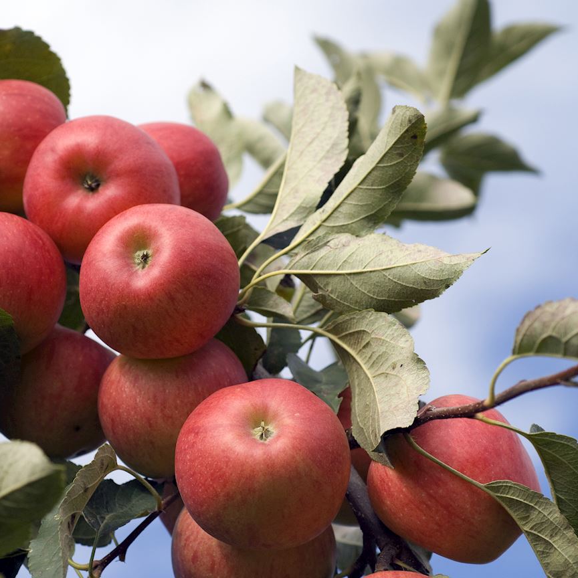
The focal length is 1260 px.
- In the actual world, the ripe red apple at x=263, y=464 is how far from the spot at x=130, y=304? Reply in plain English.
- Best guess: 8.6cm.
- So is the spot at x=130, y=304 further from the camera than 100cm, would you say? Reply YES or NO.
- NO
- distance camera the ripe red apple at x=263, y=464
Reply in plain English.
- I'd estimate 47.0cm.
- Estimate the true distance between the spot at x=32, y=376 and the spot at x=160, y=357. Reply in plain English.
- My estimate is 7.3cm.
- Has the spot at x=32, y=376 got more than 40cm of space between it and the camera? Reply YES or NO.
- YES
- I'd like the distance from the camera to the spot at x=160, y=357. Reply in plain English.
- It's 52.0cm away.
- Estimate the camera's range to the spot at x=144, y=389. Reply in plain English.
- Its depth is about 52.0cm.
